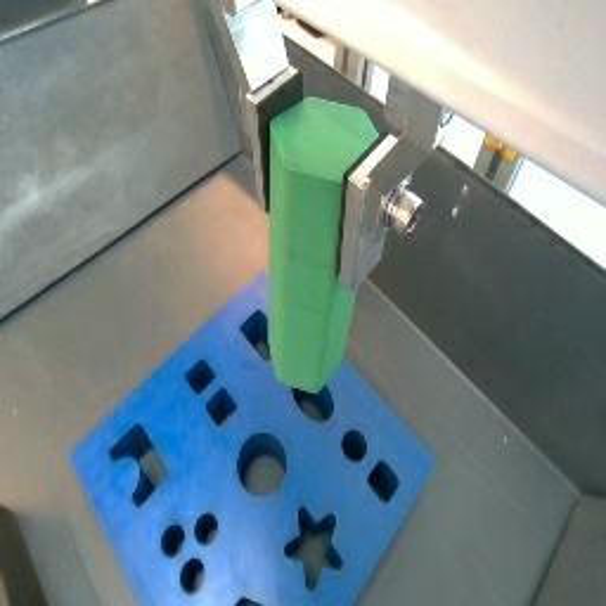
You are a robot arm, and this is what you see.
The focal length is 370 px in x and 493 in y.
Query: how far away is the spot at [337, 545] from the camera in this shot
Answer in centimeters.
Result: 29.6 cm or so.
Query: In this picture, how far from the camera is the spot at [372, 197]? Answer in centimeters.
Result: About 10.8 cm from the camera.
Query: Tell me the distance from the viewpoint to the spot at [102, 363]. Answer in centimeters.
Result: About 41.6 cm from the camera.
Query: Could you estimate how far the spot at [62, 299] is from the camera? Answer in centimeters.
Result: Approximately 45.4 cm.
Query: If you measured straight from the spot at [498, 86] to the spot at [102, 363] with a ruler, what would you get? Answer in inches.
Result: Best guess: 17.4 in.
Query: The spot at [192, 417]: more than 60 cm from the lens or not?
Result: no
